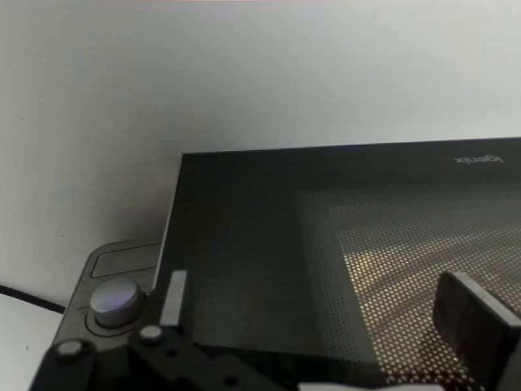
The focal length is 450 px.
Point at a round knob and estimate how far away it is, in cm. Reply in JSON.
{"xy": [118, 302], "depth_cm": 25.8}
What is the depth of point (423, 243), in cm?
20.7
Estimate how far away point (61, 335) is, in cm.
26.0
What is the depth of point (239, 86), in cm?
27.7
